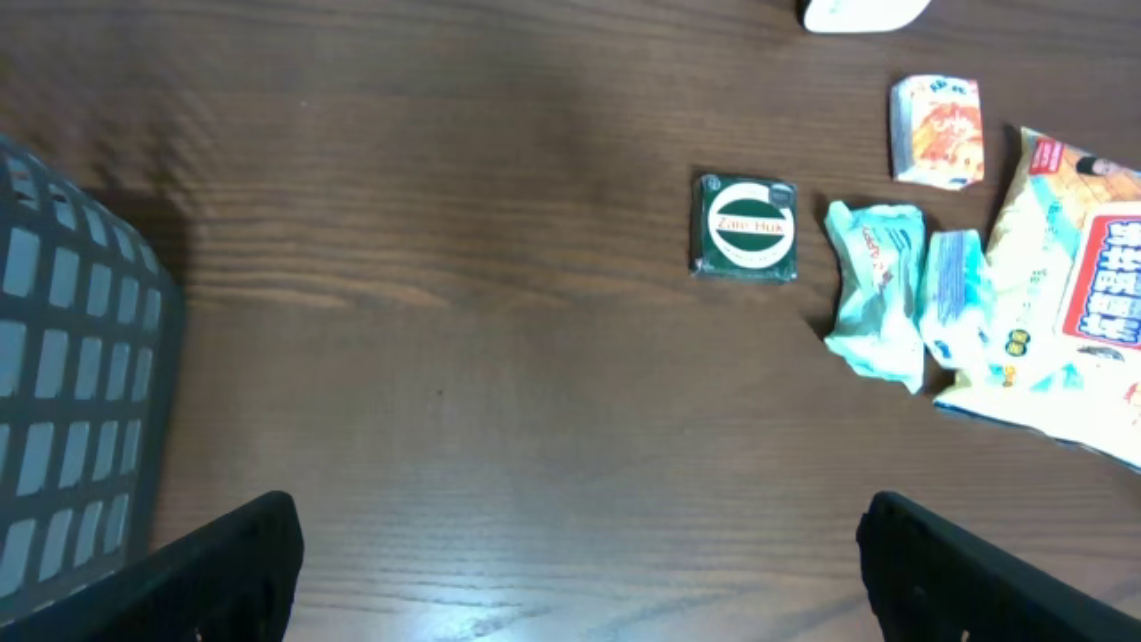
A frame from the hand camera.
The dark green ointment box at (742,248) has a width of 65mm.
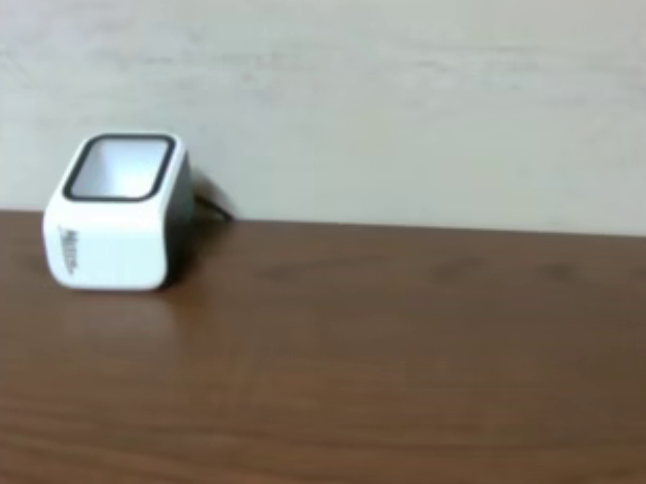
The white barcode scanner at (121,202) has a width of 105mm.
